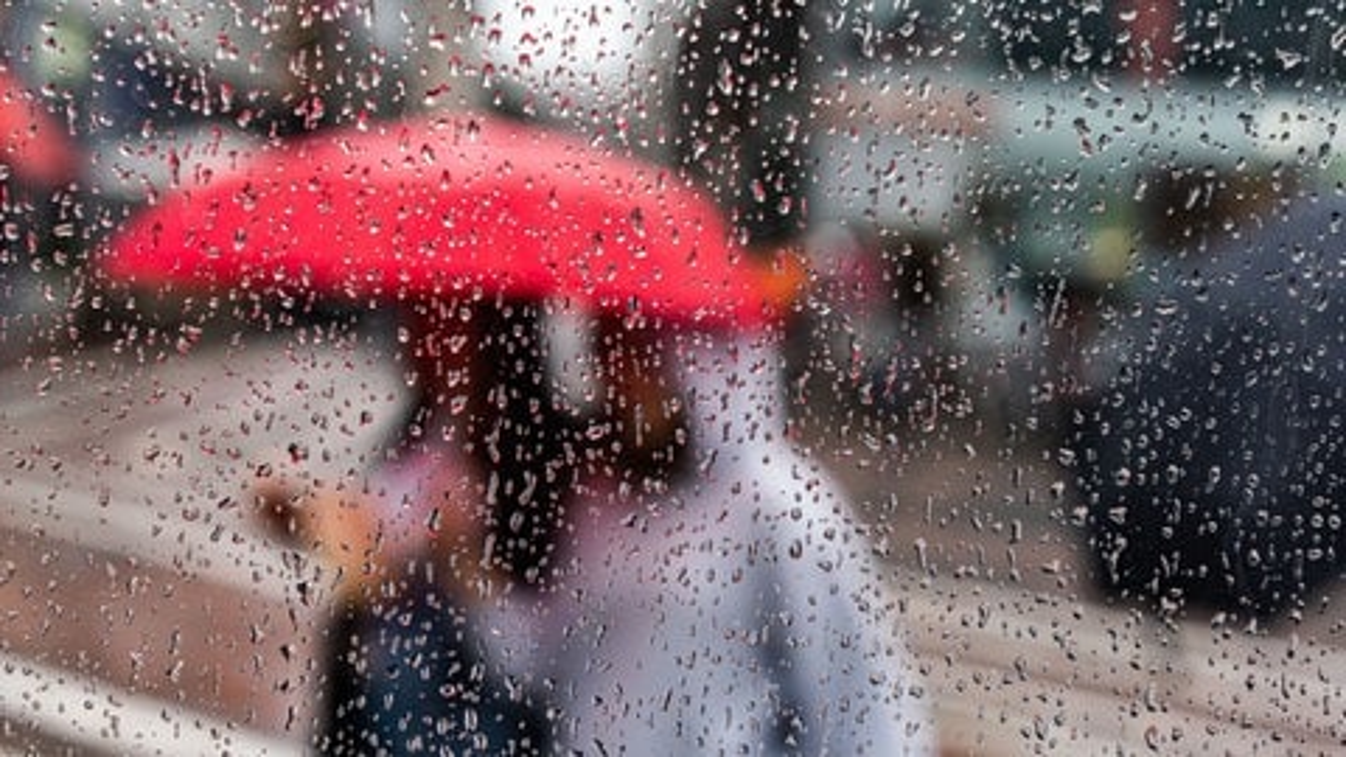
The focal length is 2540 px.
Of the spot at pixel [1165, 192] and the spot at pixel [480, 506], the camera is farther from the spot at pixel [480, 506].
The depth of the red umbrella @ [450, 222] is 375 centimeters.
The actual distance between the red umbrella @ [450, 222] and the spot at pixel [480, 506] is close to 42 centimeters.
The spot at pixel [91, 253] has a depth from the camera of 397 centimeters.
A straight line from the spot at pixel [1165, 192] to the spot at pixel [15, 141] would be 185 centimeters long.
